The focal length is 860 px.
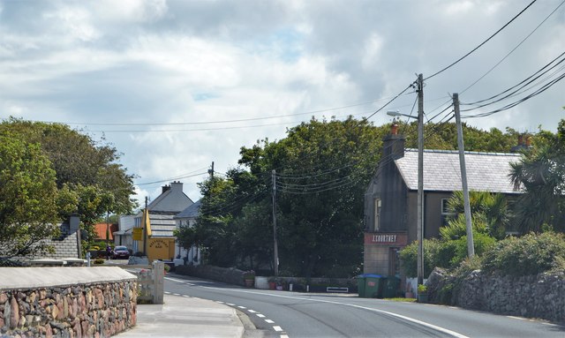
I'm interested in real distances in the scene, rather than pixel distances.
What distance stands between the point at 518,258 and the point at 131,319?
13696mm

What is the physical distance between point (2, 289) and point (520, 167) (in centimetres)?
2921

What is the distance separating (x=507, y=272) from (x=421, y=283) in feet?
34.0

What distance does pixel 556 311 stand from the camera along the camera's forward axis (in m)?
22.5

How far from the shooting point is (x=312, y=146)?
59688 millimetres

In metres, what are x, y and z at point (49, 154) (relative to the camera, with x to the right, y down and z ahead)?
(-19.11, -1.16, 70.56)

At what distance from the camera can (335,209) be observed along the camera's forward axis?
58.6 meters

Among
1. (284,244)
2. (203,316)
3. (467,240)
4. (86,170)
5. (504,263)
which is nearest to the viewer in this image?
(203,316)

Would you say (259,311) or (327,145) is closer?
(259,311)

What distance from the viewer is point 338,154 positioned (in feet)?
194

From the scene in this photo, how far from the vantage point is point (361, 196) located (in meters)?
59.1

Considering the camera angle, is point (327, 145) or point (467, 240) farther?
point (327, 145)

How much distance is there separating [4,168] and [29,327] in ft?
97.9

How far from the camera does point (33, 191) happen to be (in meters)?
36.8

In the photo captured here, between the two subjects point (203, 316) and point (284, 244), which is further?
point (284, 244)

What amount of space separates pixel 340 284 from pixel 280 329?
36778mm

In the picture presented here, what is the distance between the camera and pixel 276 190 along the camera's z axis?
59.6m

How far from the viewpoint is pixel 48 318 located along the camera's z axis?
443 inches

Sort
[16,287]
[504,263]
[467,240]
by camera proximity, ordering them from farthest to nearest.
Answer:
1. [467,240]
2. [504,263]
3. [16,287]

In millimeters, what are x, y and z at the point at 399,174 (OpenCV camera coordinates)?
(6716, 304, 49312)

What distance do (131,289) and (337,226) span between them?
41.7 meters

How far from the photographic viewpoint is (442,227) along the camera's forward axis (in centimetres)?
4416

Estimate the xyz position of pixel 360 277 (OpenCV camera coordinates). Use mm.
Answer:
(4011, 5575, 44094)
